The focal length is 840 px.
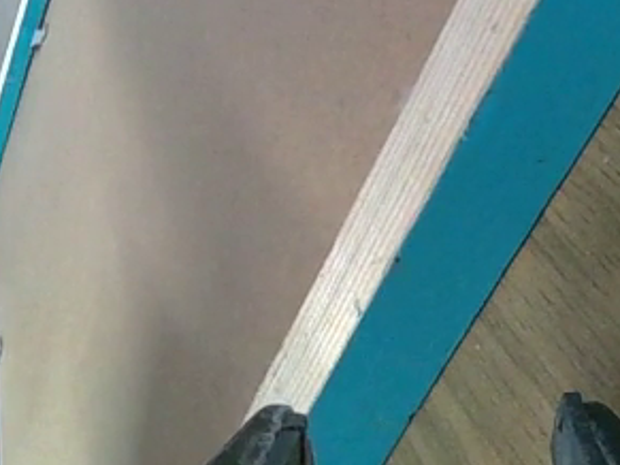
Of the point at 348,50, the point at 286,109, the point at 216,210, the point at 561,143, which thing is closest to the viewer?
the point at 561,143

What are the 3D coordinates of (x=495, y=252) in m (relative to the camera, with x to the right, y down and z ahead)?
(0.027, 0.003, 0.119)

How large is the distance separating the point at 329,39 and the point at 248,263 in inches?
2.20

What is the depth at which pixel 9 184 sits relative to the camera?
19.26 inches

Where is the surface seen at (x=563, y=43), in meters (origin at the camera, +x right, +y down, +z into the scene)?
(0.032, -0.024, 0.101)

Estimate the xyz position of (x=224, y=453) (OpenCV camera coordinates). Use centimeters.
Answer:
(-0.8, 2.1, 8.3)

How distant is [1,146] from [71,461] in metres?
0.269

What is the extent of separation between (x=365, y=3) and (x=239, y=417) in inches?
3.70

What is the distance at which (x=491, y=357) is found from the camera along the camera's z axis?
121 millimetres

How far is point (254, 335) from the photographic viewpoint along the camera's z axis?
0.625 feet

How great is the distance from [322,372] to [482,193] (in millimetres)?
40

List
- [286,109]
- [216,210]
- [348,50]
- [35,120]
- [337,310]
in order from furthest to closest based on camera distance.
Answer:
[35,120]
[216,210]
[286,109]
[348,50]
[337,310]

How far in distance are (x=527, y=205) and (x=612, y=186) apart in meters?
0.014

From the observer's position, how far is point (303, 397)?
0.137 meters

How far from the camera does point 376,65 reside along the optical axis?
0.516 feet

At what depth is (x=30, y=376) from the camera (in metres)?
0.375

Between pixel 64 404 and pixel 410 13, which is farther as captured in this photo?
pixel 64 404

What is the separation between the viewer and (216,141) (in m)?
0.227

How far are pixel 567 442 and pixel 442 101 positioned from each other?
0.162 feet

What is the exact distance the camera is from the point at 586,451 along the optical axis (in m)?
0.082

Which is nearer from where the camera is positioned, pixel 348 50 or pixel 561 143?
pixel 561 143

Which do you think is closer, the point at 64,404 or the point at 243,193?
the point at 243,193

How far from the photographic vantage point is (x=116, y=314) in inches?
11.14
